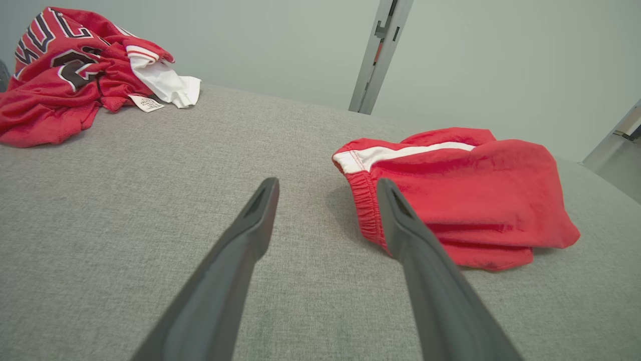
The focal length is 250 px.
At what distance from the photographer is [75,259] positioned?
0.151 meters

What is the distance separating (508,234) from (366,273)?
140 mm

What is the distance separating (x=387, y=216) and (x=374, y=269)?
0.122 m

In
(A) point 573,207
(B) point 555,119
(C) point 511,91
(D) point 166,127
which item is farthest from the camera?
(B) point 555,119

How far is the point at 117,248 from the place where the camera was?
16.2 centimetres

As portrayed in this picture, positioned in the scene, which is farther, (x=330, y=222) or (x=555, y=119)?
(x=555, y=119)

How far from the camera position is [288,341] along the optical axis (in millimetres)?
147

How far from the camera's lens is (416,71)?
0.697 m

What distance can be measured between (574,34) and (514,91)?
0.204 meters

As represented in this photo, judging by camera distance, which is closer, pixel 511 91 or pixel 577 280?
pixel 577 280

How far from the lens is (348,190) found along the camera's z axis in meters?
0.255

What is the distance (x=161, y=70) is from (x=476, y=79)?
31.59 inches

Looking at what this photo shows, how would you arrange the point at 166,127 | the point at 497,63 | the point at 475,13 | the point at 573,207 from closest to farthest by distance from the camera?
1. the point at 166,127
2. the point at 573,207
3. the point at 475,13
4. the point at 497,63

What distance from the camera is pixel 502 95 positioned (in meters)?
0.752

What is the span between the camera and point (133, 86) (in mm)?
299

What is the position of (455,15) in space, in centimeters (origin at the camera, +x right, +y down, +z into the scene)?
(34.9, -40.5, 61.5)

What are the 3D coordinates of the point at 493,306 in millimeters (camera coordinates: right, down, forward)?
(140, 109, 191)

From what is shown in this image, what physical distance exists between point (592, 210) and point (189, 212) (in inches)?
21.16

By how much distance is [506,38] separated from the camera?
2.142 ft

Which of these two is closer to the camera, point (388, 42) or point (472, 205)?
point (472, 205)

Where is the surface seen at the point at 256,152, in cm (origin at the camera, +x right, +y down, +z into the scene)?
(-7.2, -2.3, 27.2)

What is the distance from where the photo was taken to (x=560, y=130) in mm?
846

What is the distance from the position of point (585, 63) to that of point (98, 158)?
46.22 inches
